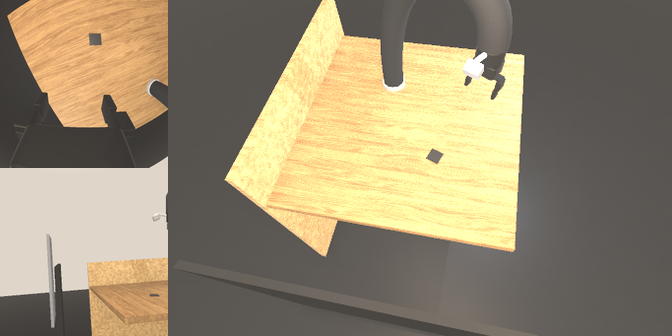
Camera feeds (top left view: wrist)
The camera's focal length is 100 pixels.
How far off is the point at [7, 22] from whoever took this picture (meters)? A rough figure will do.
0.82 m

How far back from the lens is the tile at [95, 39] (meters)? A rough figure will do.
0.37 m

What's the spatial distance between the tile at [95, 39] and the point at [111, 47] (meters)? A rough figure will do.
0.07 m

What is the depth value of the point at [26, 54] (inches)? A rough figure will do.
14 in

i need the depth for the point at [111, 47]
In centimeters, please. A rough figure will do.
39 cm

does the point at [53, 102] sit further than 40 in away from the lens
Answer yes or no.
no

